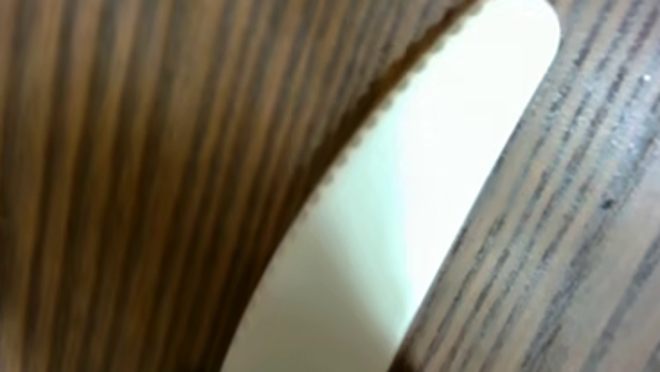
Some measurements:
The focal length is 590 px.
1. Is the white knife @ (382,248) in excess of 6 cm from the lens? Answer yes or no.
Yes
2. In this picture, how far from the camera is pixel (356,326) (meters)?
0.08 m
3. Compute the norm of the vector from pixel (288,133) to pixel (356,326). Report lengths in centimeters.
3 cm
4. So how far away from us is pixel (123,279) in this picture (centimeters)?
8 cm
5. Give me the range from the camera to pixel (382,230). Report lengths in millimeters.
79 mm
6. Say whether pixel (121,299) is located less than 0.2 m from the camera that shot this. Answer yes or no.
Yes
